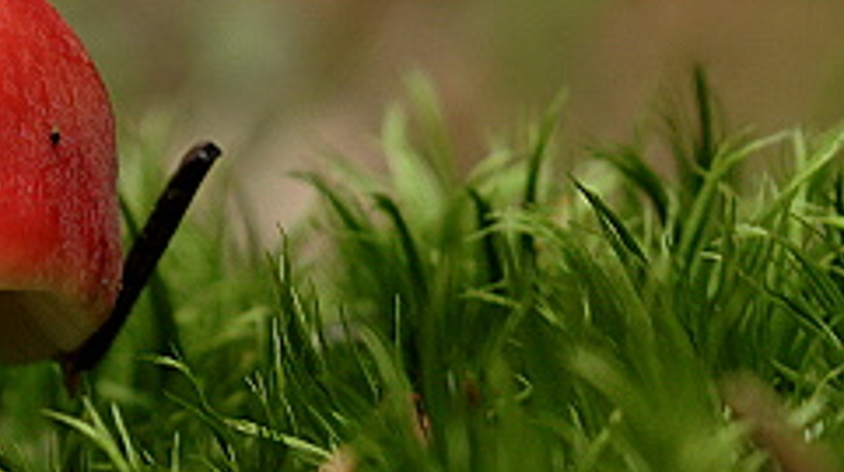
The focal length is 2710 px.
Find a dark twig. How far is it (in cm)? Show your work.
Position in the image: (145, 256)
Edges: (71, 386), (208, 145)
Span in pixels = √((208 − 71)² + (386 − 145)²) = 277 px
True span ≈ 2.0 cm
Distance from the camera = focal length × true span / span in pixels = 2710 × 2.0 / 277 = 19.6 cm
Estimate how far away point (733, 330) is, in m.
0.17
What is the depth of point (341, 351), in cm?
18.8
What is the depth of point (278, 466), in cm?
17.7
